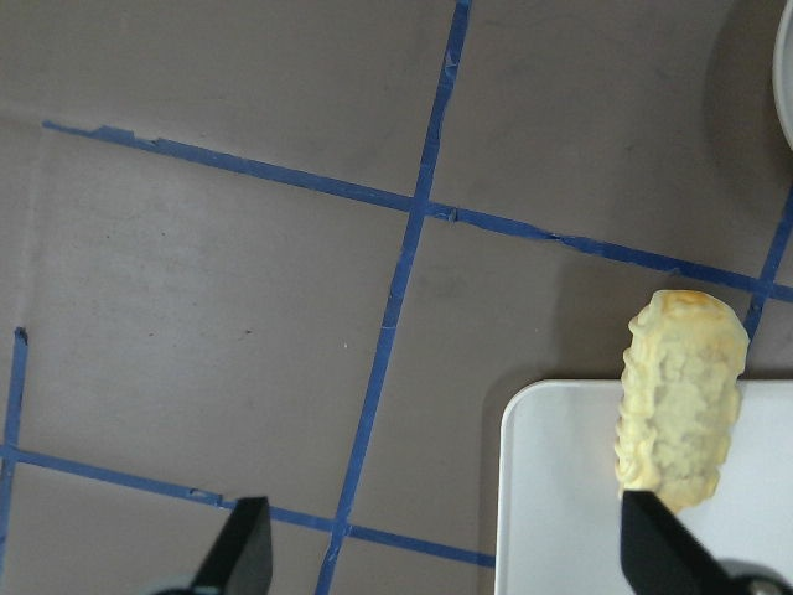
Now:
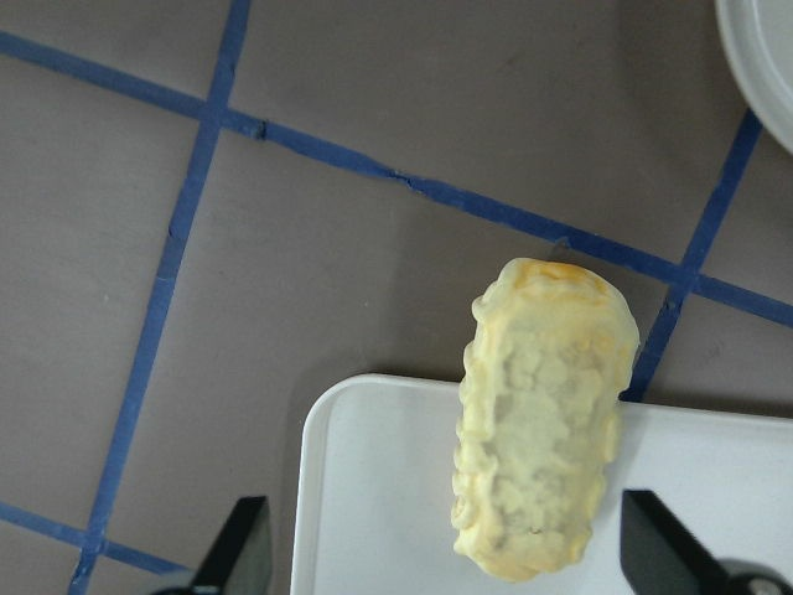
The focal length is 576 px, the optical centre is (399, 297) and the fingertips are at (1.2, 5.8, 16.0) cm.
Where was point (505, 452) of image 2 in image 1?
[661, 424]
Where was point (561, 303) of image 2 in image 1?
[697, 320]
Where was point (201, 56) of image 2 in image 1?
[408, 166]
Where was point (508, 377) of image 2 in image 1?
[663, 373]
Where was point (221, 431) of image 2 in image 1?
[433, 434]
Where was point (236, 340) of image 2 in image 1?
[441, 366]
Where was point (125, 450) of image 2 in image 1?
[362, 455]
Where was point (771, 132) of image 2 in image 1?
out of view
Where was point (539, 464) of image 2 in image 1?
[686, 430]
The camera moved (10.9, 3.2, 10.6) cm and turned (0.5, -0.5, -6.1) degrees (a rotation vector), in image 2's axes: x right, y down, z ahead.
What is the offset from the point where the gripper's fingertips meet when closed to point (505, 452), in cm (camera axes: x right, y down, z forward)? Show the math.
Same point in image 1: (661, 424)
Lens distortion: small
With the camera's turn undone = (661, 424) rotated by (-0.5, 0.5, 6.1) degrees = (652, 457)
Shift in x = 652 - 505 = 147 px
Pixels from centre = 652 - 399 = 253 px
Depth = (focal length * move right - pixels from centre * move ahead) / shift = (576 * 10.9 - 253 * 10.6) / 147 = (6278.4 - 2681.8) / 147 = 3596.6 / 147 = 24.5 cm
Right of the camera = (x - centre x) * depth / focal length = (505 - 399) * 24.5 / 576 = 4.5 cm
Down from the camera = (y - centre y) * depth / focal length = (452 - 297) * 24.5 / 576 = 6.6 cm
Offset = (right, down, depth) - fingertips = (4.5, 6.6, 24.5) - (1.2, 5.8, 16.0) = (3.3, 0.8, 8.5) cm
If I closed now, would that point be between the fingertips? no
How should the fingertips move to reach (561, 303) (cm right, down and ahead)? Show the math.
Same point in image 1: (697, 320)
Lens distortion: small
With the camera's turn undone = (697, 320) rotated by (-0.5, 0.5, 6.1) degrees = (699, 357)
Shift in x = 699 - 561 = 138 px
Pixels from centre = 699 - 399 = 300 px
Depth = (focal length * move right - pixels from centre * move ahead) / shift = (576 * 10.9 - 300 * 10.6) / 138 = (6278.4 - 3180) / 138 = 3098.4 / 138 = 22.5 cm
Right of the camera = (x - centre x) * depth / focal length = (561 - 399) * 22.5 / 576 = 6.3 cm
Down from the camera = (y - centre y) * depth / focal length = (303 - 297) * 22.5 / 576 = 0.2 cm
Offset = (right, down, depth) - fingertips = (6.3, 0.2, 22.5) - (1.2, 5.8, 16.0) = (5.1, -5.6, 6.5) cm
If I closed now, would that point be between the fingertips? no
